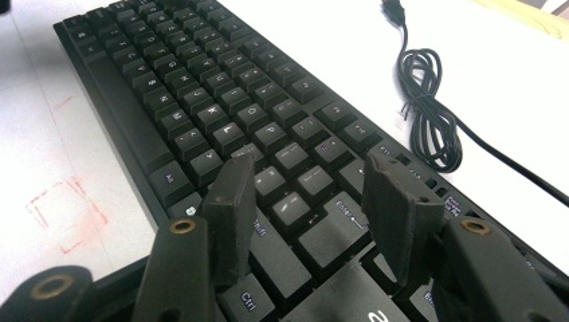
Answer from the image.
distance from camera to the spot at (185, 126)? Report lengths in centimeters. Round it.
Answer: 17 cm
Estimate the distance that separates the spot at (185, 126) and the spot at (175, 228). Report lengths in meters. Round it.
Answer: 0.11 m
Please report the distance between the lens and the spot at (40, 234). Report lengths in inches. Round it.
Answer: 6 in
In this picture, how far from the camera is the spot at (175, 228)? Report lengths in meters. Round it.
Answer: 0.07 m
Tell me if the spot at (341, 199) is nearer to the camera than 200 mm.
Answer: yes
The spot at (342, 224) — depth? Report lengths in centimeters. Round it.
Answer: 13 cm
